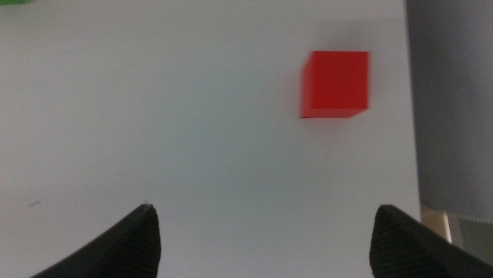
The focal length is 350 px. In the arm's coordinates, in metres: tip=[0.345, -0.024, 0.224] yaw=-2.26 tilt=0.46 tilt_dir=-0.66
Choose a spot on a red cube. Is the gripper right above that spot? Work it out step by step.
Red cube: pixel (334, 92)
Spot straight below the gripper: (256, 196)
Offset right in the image ≈ 0.064 m
Offset up in the image ≈ 0.089 m
Image right, in the arm's axes = (cos(yaw), sin(yaw)) = (cos(-2.26), sin(-2.26)) = (-0.636, -0.772)
Image up, in the arm's axes = (-sin(yaw), cos(yaw)) = (0.772, -0.636)
Move = offset right * image right + offset up * image up = 0.064 * (-0.636, -0.772) + 0.089 * (0.772, -0.636) = (0.028, -0.106) m
Target = tip + move = (0.345, -0.024) + (0.028, -0.106) = (0.373, -0.130) m
Length of the move = sqrt(0.028^2 + (-0.106)^2) = 0.110 m
Lined up (within 0.02 m)? 0.110 >= 0.02, so no
